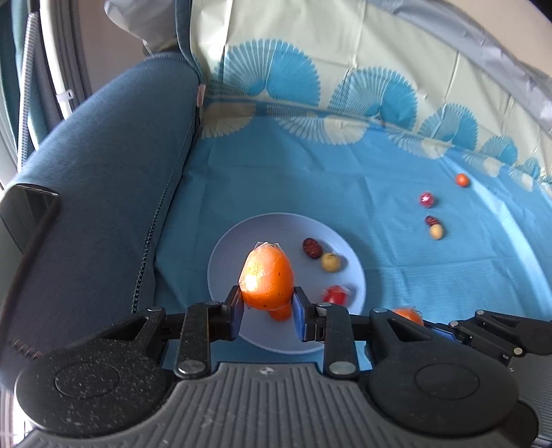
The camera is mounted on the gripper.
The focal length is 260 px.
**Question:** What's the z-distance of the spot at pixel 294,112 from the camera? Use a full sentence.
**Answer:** As far as I can tell, the spot at pixel 294,112 is 58.6 centimetres from the camera.

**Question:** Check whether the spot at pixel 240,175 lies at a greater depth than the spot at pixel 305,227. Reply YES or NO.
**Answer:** YES.

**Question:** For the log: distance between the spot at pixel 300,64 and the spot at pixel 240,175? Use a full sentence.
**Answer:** Measured in 3D, the distance from the spot at pixel 300,64 to the spot at pixel 240,175 is 31.9 centimetres.

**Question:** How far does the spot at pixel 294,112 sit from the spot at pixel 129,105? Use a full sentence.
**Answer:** The spot at pixel 129,105 and the spot at pixel 294,112 sit about 40.2 centimetres from each other.

